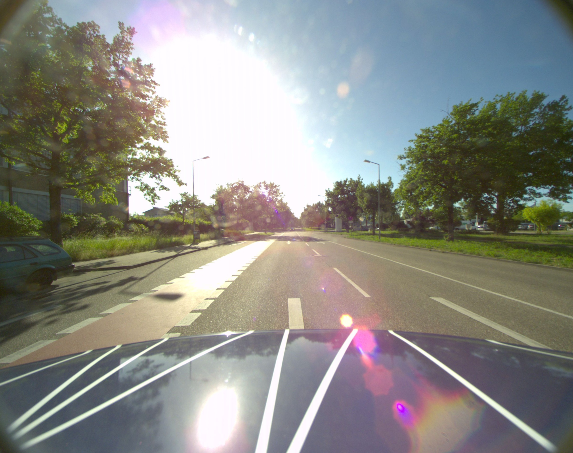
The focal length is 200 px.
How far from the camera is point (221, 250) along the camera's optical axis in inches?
599

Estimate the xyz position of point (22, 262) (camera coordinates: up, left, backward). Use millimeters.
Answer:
(-899, 7083, -5380)

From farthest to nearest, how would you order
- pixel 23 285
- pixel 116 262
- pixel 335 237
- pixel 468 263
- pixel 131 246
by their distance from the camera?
pixel 335 237 → pixel 131 246 → pixel 116 262 → pixel 468 263 → pixel 23 285

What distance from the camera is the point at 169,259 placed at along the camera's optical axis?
1113 centimetres

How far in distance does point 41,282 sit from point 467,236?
30642 mm

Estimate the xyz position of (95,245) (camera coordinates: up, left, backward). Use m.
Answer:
(-0.95, 10.99, -11.51)

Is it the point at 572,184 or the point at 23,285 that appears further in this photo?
the point at 572,184

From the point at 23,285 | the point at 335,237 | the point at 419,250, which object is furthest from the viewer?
the point at 335,237

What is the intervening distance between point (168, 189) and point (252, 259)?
8578 millimetres

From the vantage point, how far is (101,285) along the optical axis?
6.48 m

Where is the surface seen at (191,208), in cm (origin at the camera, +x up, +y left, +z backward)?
(230, 1108, -2330)

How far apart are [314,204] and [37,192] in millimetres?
67150

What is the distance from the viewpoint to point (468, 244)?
1361 cm

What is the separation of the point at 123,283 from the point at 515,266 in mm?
15343

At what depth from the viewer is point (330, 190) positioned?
39.2m

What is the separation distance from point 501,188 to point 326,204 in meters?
26.6

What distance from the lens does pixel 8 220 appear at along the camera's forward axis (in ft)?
33.3

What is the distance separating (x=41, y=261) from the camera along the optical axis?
549 cm

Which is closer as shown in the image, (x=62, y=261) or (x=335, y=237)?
(x=62, y=261)

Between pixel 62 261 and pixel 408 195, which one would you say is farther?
pixel 408 195

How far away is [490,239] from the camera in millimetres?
18200

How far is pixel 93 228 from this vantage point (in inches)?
714

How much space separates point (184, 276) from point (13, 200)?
18495mm
